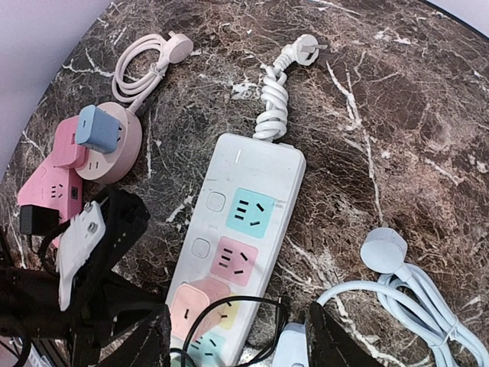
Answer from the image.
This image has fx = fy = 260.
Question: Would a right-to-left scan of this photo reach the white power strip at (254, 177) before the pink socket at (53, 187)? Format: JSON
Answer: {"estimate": "yes"}

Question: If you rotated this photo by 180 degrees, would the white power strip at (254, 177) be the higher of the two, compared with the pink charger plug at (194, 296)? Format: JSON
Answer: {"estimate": "no"}

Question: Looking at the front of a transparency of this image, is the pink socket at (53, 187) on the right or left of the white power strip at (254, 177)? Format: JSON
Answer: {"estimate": "left"}

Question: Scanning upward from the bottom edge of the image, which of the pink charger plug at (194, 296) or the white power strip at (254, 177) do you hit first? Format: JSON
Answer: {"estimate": "the pink charger plug"}

